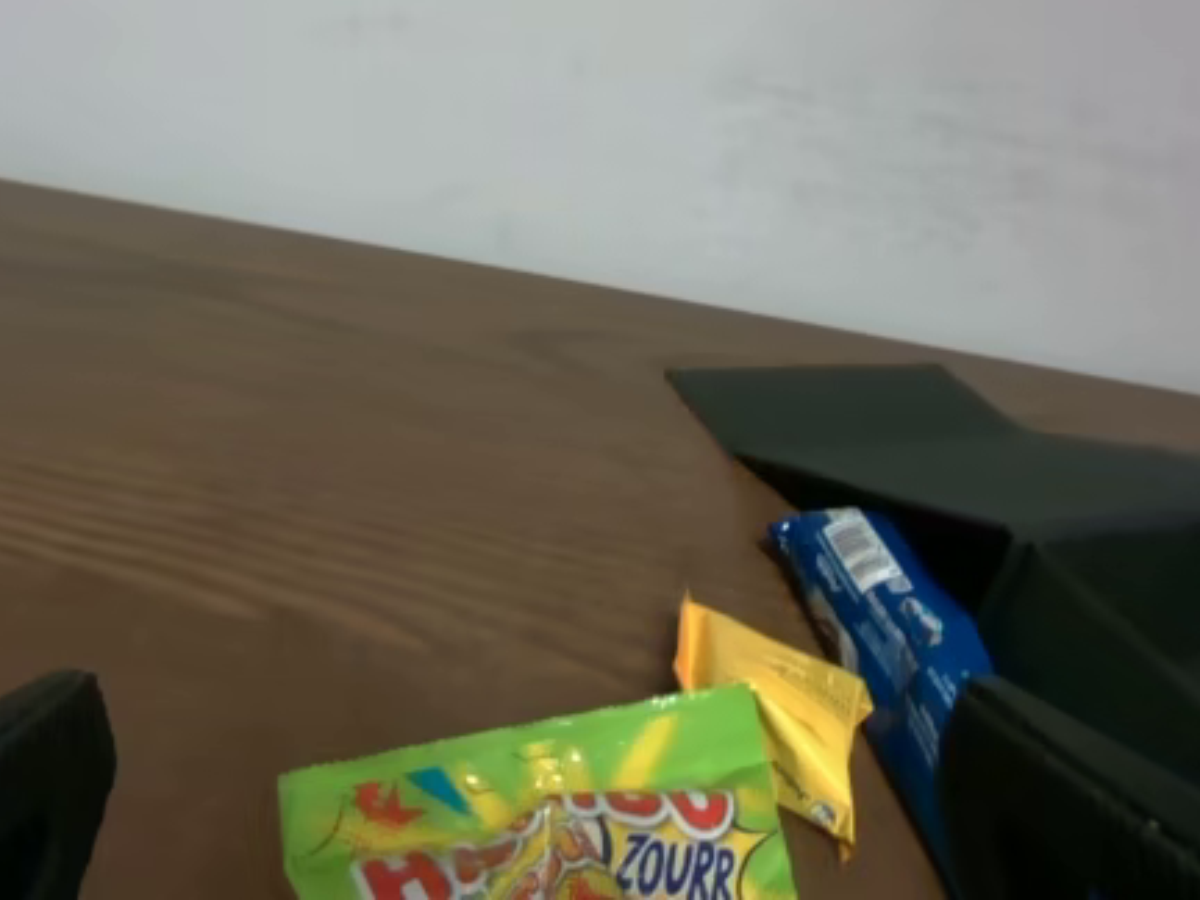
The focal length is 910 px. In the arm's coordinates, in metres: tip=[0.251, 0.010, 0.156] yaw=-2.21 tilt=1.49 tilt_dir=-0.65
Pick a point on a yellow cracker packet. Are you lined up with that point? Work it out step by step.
Yellow cracker packet: pixel (818, 706)
Spot straight below the gripper: below the image
Offset right in the image ≈ 0.116 m
Offset up in the image ≈ 0.130 m
Image right, in the arm's axes = (cos(yaw), sin(yaw)) = (cos(-2.21), sin(-2.21)) = (-0.597, -0.803)
Image up, in the arm's axes = (-sin(yaw), cos(yaw)) = (0.803, -0.597)
Move = offset right * image right + offset up * image up = 0.116 * (-0.597, -0.803) + 0.130 * (0.803, -0.597) = (0.035, -0.171) m
New position = tip + move = (0.251, 0.010) + (0.035, -0.171) = (0.286, -0.161) m
Length of the move = sqrt(0.035^2 + (-0.171)^2) = 0.175 m
Lined up (within 0.02 m)? 0.175 >= 0.02, so no
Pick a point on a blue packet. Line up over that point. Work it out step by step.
Blue packet: pixel (895, 631)
Spot straight below the gripper: below the image
Offset right in the image ≈ 0.149 m
Offset up in the image ≈ 0.161 m
Image right, in the arm's axes = (cos(yaw), sin(yaw)) = (cos(-2.21), sin(-2.21)) = (-0.597, -0.803)
Image up, in the arm's axes = (-sin(yaw), cos(yaw)) = (0.803, -0.597)
Move = offset right * image right + offset up * image up = 0.149 * (-0.597, -0.803) + 0.161 * (0.803, -0.597) = (0.040, -0.216) m
New position = tip + move = (0.251, 0.010) + (0.040, -0.216) = (0.291, -0.206) m
Length of the move = sqrt(0.040^2 + (-0.216)^2) = 0.220 m
Lined up before the move (within 0.02 m)? 0.220 >= 0.02, so no
